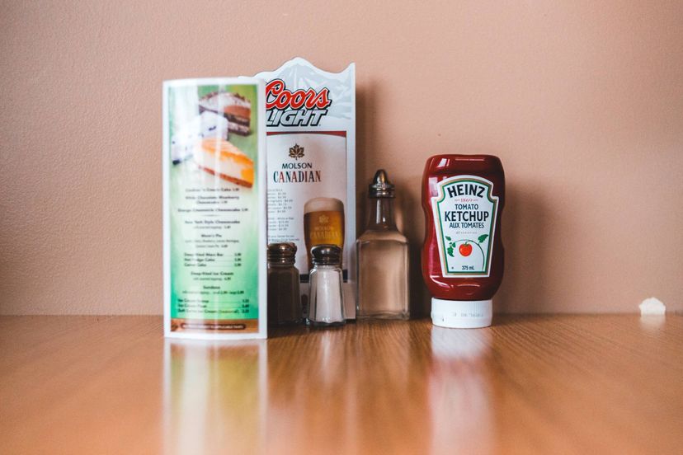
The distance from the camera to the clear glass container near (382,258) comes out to 39 inches.
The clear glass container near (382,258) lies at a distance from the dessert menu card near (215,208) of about 8 inches.
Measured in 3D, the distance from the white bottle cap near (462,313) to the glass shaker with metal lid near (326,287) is 6 inches.
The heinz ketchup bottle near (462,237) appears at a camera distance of 37 inches.
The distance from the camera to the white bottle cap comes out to 37 inches.
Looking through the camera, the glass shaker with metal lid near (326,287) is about 37 inches away.
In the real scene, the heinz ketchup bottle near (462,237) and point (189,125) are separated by 12 inches, point to point.
